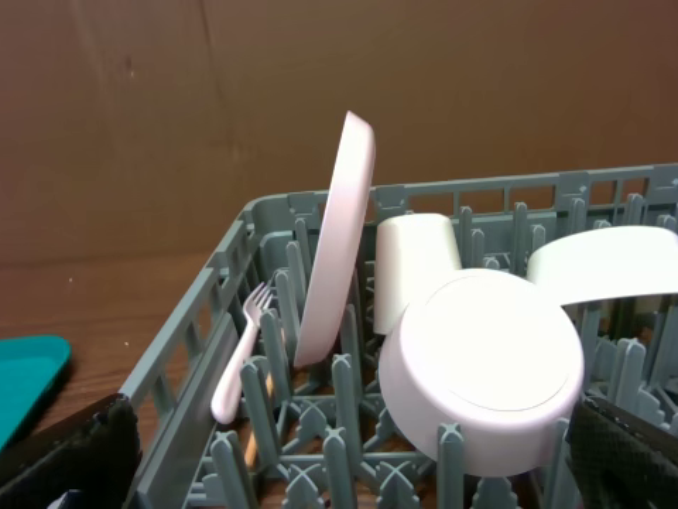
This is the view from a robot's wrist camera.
Q: Please tell me the depth of the fork seen at x=229, y=389 as seen from the camera. A rough figure will do. Tell me briefly.
A: 33 centimetres from the camera.
Q: which is nearer, point x=82, y=330 or the cup seen at x=408, y=269
Tell me briefly.
A: The cup seen at x=408, y=269, by the look of it.
Q: Can you tell how far point x=173, y=122 is from the camera? A rough figure will do. Tell me briefly.
A: It's about 58 centimetres away.
Q: Identify whichever of point x=479, y=20 and point x=240, y=340 lies farther from the camera. Tell me briefly.
A: Point x=479, y=20 is the farther one.
Q: Range to point x=278, y=154? A rough figure will do. Tell me briefly.
A: Depth: 59 centimetres.
